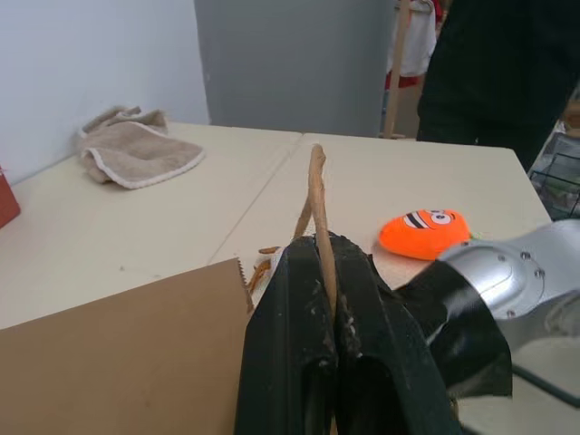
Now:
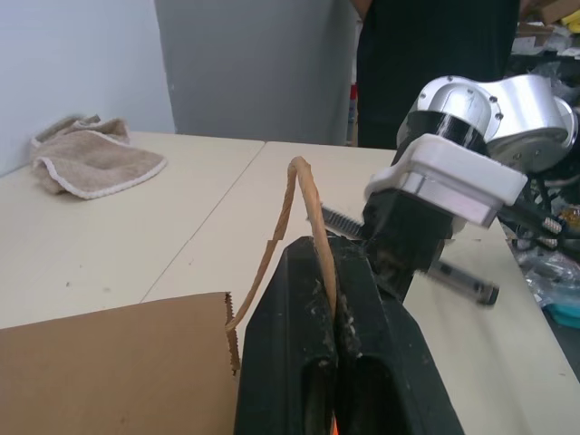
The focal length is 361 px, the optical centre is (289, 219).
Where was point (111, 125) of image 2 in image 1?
[151, 116]
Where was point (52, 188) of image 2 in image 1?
[98, 177]
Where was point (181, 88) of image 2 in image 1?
[217, 79]
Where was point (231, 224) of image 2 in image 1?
[271, 216]
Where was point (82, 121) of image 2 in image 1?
[125, 113]
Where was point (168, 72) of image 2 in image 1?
[204, 64]
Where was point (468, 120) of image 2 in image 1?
moved
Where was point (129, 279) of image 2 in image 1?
[173, 268]
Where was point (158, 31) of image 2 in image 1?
[195, 22]
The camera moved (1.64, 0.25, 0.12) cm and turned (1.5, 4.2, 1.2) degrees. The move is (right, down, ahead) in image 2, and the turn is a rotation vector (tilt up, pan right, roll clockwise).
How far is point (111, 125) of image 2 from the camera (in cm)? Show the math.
In image 1: (151, 116)
Lens distortion: small
Without the rotation = (151, 116) rotated by (-1.5, -4.2, -1.2) degrees = (119, 126)
Disparity in x = 119 − 111 = 8 px, too small to triangulate
Depth by eye ≈ 67.8 cm
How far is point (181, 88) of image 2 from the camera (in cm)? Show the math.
In image 1: (217, 79)
Lens distortion: small
Without the rotation = (217, 79) rotated by (-1.5, -4.2, -1.2) degrees = (187, 89)
Disparity in x = 187 − 181 = 6 px, too small to triangulate
Depth by eye ≈ 95.9 cm
